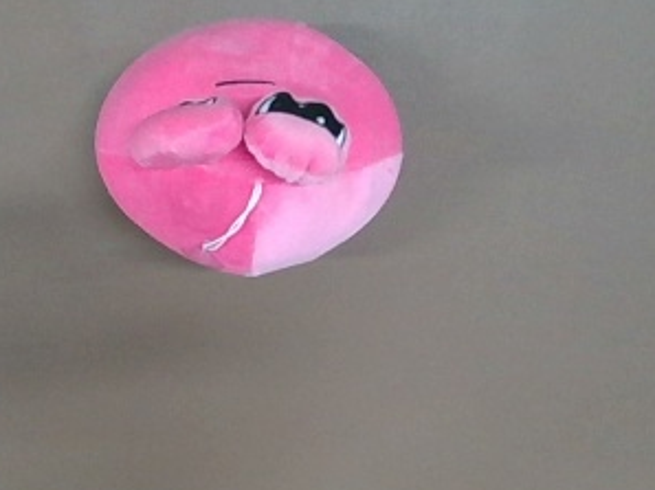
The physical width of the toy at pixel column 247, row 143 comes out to 16cm.
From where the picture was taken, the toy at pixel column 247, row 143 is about 45cm away.
